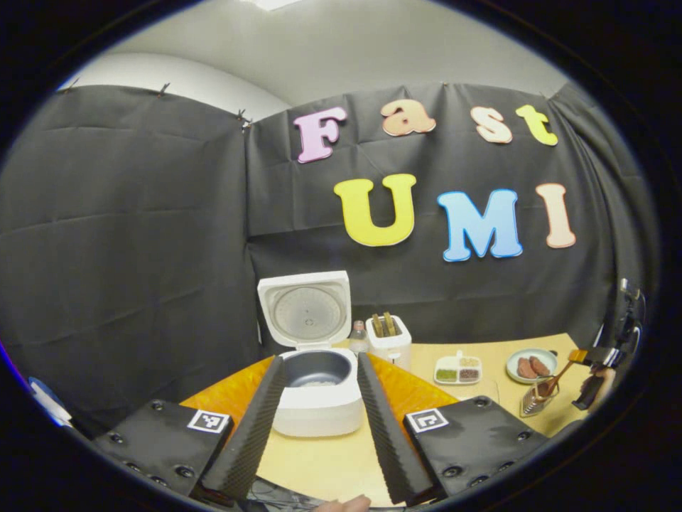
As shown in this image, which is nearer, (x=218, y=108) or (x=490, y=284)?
(x=490, y=284)

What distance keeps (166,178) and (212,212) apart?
0.311 meters

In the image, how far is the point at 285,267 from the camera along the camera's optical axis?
1.111 meters

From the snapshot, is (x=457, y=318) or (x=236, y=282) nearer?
(x=457, y=318)

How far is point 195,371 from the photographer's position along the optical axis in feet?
2.328

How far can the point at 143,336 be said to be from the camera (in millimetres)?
547

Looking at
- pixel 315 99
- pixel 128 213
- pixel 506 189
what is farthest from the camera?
pixel 315 99

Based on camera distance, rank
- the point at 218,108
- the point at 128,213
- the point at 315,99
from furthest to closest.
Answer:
the point at 315,99, the point at 218,108, the point at 128,213

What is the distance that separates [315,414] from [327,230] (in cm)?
83.9

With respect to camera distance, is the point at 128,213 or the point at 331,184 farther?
the point at 331,184

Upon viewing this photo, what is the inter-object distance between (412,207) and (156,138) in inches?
47.07

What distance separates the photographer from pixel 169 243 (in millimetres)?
726

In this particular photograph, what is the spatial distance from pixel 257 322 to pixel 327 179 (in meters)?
0.916

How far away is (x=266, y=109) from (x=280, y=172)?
6.604 ft

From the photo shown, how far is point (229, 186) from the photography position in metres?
1.070

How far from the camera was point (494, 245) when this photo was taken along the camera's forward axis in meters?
0.783

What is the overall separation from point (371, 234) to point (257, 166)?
808mm

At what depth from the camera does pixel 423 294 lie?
92.1 centimetres

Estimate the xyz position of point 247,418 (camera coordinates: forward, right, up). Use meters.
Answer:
(0.063, -0.036, -0.075)

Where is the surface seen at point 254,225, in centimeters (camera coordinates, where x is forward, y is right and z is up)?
(116.3, -46.8, 19.5)

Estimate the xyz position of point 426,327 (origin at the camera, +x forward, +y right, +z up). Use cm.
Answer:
(92.6, 39.2, -36.0)

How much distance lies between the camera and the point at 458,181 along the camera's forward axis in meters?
0.801

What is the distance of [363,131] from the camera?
93.6 centimetres
